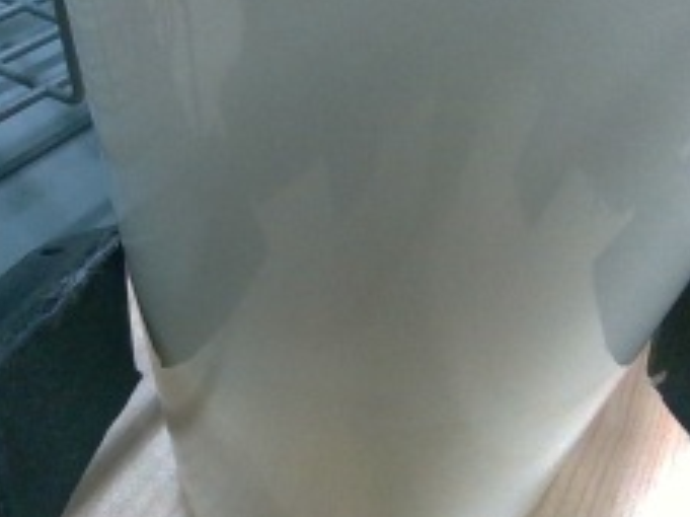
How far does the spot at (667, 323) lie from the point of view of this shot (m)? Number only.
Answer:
0.094
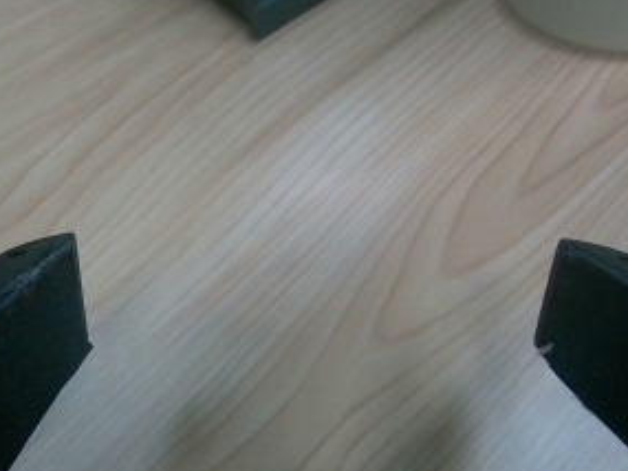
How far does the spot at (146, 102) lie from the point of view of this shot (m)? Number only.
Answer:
0.175
